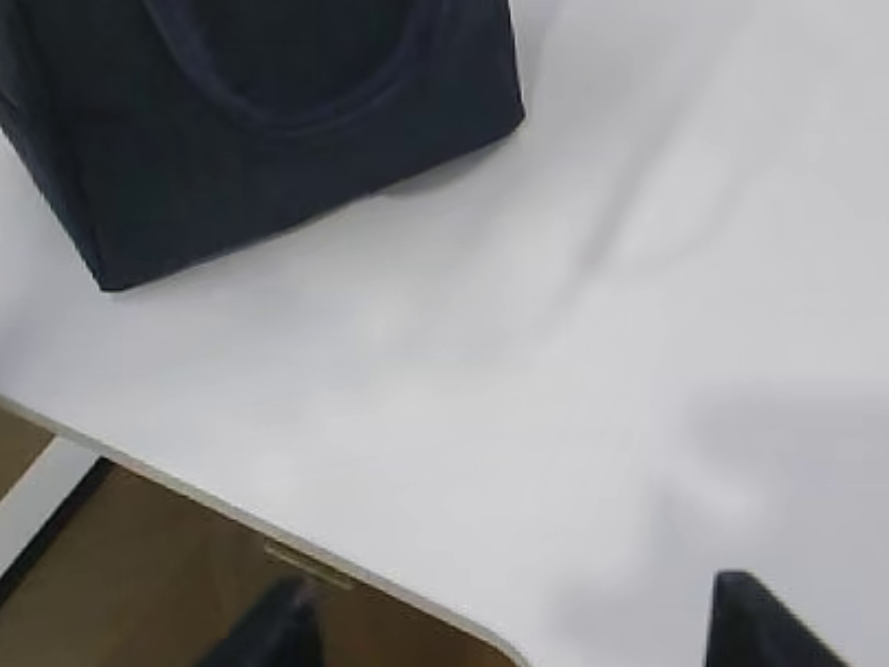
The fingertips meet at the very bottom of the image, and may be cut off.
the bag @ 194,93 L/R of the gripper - left
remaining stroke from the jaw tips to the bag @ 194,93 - 36 cm
